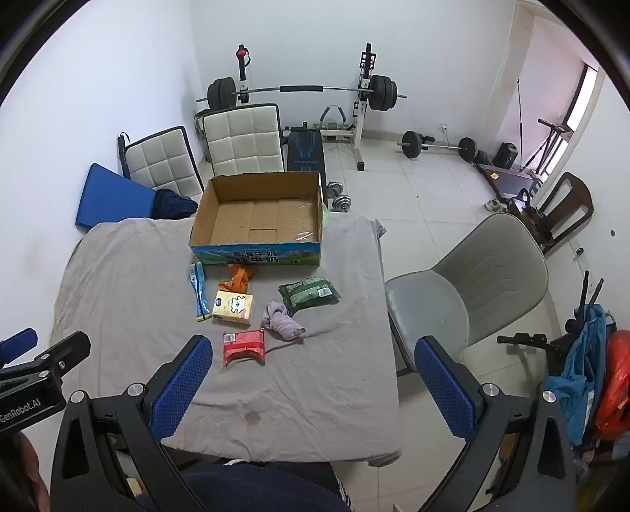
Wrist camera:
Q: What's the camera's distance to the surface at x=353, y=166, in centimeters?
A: around 202 centimeters
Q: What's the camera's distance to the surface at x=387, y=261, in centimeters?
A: around 153 centimeters
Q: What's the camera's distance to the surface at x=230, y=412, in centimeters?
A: around 46 centimeters
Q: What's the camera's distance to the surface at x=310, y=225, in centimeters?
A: around 71 centimeters
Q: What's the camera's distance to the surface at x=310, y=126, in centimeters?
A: around 209 centimeters
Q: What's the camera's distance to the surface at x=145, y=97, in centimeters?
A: around 94 centimeters
